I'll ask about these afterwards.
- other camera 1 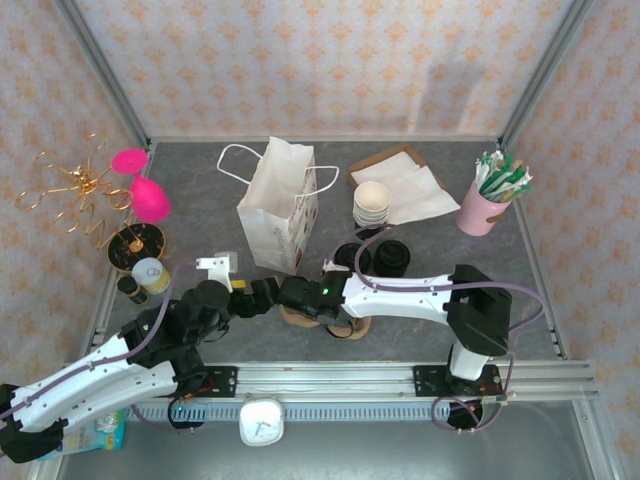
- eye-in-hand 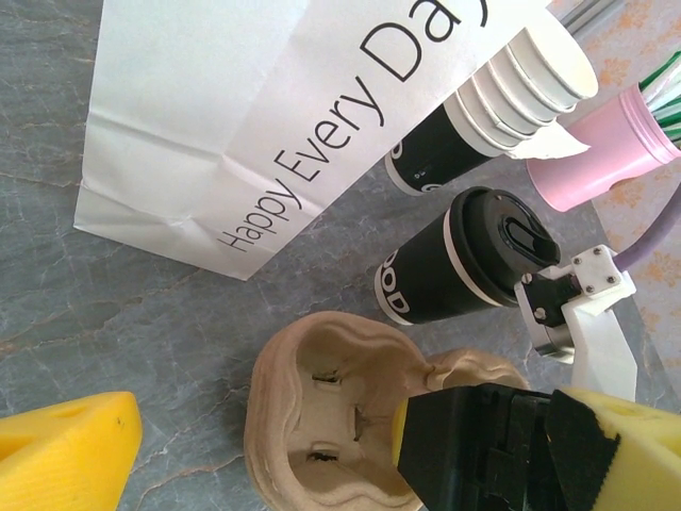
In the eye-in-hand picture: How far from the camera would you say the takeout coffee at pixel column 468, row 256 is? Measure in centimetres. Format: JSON {"value_cm": 26.3}
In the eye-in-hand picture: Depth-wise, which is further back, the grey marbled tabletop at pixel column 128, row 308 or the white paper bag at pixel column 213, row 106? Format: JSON {"value": "grey marbled tabletop"}
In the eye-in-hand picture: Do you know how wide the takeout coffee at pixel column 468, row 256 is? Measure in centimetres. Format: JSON {"value_cm": 7.5}
